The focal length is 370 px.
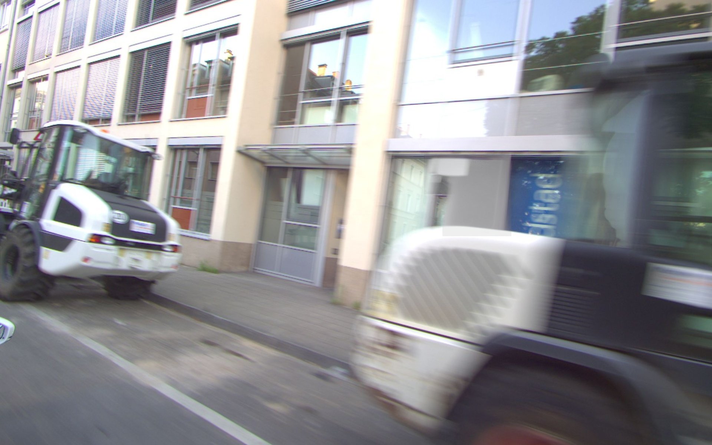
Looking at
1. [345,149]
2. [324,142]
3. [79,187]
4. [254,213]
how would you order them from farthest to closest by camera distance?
[254,213] → [324,142] → [345,149] → [79,187]

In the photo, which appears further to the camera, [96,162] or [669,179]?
[96,162]

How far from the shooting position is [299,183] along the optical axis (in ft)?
39.2

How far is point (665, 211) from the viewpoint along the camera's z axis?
171 cm

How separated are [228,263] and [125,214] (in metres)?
4.75

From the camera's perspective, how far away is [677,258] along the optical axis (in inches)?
66.7

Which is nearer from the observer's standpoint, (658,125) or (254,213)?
(658,125)

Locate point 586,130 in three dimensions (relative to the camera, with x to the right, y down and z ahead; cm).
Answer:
(140, -60, 224)

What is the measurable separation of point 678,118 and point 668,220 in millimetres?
482

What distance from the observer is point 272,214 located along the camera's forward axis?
35.4 ft

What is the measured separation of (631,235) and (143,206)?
19.9ft

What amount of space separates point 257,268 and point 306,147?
375 cm

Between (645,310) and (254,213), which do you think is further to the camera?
(254,213)

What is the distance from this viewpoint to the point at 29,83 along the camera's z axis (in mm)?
17685

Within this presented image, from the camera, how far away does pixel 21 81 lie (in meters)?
17.9

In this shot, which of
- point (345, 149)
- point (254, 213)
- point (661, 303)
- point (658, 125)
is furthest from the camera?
point (254, 213)

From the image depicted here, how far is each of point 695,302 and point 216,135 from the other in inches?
403

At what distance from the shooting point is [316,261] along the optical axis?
9.27 m

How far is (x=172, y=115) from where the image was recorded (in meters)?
11.1

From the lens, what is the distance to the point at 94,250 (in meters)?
4.65

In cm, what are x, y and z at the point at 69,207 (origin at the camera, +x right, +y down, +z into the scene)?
(-384, -32, 487)

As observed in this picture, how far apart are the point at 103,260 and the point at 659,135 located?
18.6ft

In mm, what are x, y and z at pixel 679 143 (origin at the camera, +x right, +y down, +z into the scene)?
(1515, -405, 1725)
